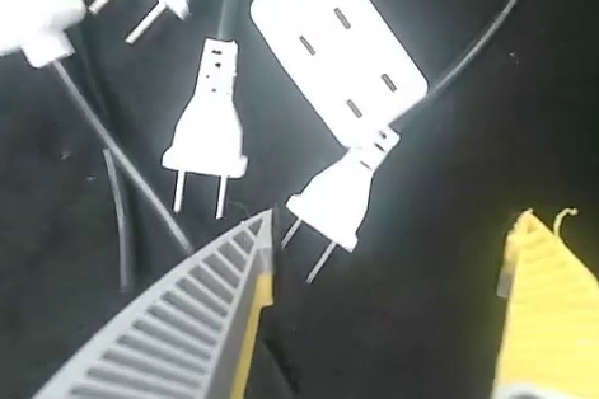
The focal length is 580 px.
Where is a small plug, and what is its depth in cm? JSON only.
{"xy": [206, 142], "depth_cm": 16.3}
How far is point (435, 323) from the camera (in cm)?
18.9
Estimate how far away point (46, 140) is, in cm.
17.6
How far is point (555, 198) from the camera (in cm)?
18.1
